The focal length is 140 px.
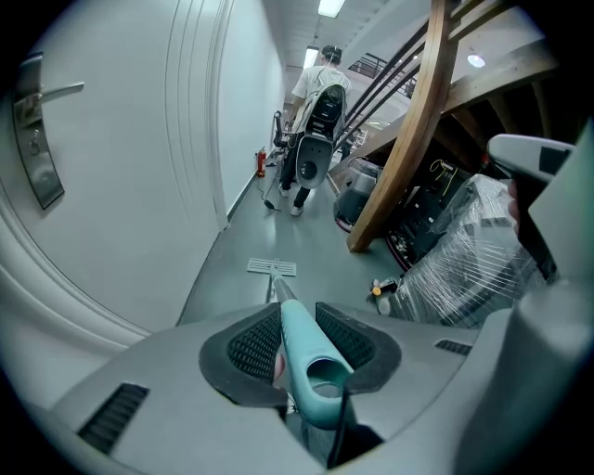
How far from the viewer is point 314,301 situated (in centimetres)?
102.1

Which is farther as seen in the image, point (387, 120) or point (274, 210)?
point (387, 120)

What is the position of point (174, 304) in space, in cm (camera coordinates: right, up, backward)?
(-75.9, -43.4, -66.5)

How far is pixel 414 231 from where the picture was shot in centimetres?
133.7

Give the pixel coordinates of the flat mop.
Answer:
(306,357)

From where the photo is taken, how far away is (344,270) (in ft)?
4.251

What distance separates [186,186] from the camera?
27.13 inches

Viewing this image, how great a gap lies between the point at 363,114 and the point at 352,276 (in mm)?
2244

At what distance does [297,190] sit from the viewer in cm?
239.4

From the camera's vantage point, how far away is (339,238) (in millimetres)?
1630

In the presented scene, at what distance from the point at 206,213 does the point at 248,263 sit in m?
0.540

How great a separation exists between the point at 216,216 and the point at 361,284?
1.497 m

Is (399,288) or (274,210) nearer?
(399,288)

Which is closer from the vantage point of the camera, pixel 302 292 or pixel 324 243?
pixel 302 292

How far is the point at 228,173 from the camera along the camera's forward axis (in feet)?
4.273

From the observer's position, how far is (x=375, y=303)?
107.3 cm

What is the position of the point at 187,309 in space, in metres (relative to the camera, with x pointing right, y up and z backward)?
(-0.768, -0.520, -0.775)

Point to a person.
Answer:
(304, 86)

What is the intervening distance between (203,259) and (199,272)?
0.118 m
